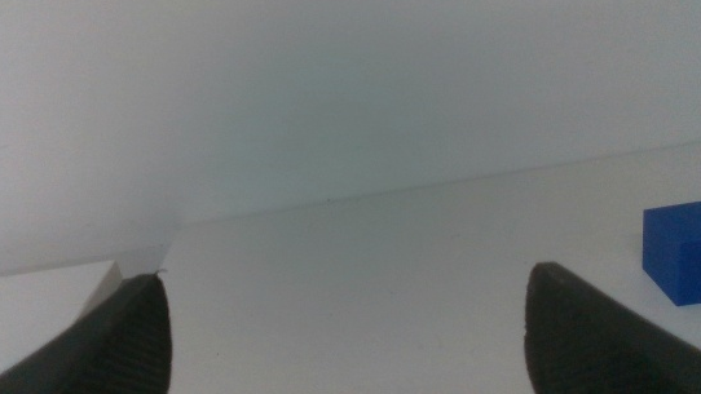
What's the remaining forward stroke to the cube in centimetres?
24.3
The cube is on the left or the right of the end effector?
right
